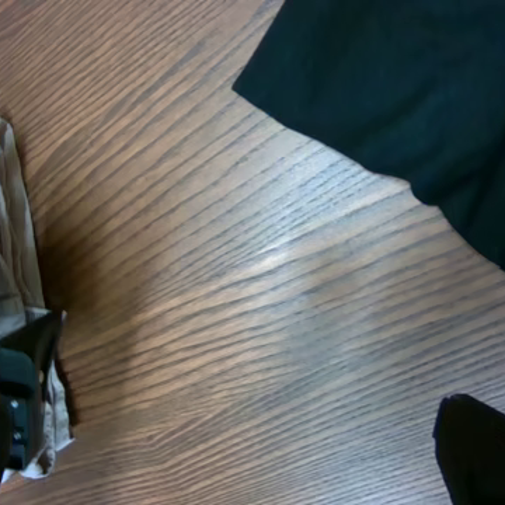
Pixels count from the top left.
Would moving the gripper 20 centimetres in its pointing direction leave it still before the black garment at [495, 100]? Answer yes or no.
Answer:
no
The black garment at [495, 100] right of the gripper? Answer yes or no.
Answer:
yes
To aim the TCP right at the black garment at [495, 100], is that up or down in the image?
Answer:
up
